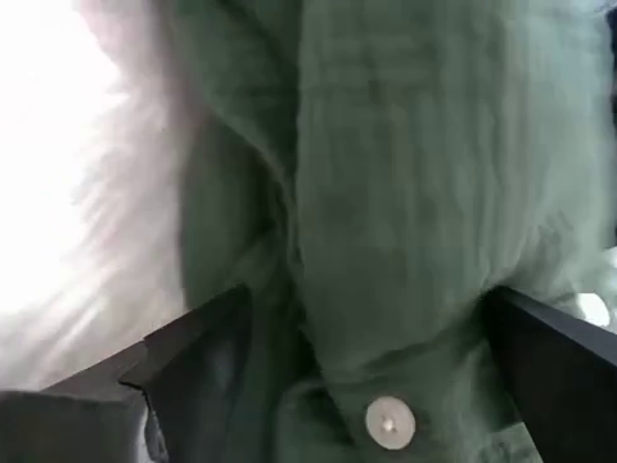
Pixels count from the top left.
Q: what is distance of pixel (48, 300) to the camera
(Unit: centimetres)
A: It's 9.9 cm away.
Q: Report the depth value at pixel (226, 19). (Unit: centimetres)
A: The depth is 11.4 cm.
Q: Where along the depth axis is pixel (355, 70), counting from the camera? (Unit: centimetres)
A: 8.9 cm, roughly.
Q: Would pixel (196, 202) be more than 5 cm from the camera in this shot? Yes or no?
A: yes
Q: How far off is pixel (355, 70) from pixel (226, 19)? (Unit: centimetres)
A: 4.6 cm
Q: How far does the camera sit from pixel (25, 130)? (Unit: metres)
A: 0.101 m.
